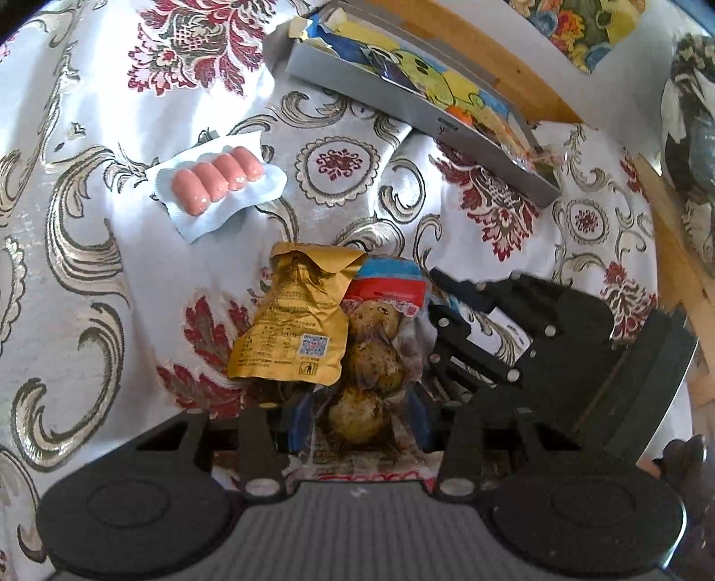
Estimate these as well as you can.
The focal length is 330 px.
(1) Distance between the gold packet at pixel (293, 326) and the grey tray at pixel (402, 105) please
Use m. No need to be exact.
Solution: 0.24 metres
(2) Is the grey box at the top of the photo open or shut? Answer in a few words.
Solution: Open at the top
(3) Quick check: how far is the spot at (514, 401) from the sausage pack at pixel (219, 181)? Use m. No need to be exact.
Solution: 0.23 metres
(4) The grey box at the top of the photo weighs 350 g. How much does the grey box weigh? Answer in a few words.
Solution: 350 g
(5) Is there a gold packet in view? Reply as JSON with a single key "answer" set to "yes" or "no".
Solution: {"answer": "yes"}
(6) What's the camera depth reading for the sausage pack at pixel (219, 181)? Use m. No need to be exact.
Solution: 0.19 metres
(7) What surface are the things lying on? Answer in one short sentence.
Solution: They are lying on a shiny white cloth with red and silver floral patterns.
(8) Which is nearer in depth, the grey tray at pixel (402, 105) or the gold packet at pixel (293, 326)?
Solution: The gold packet
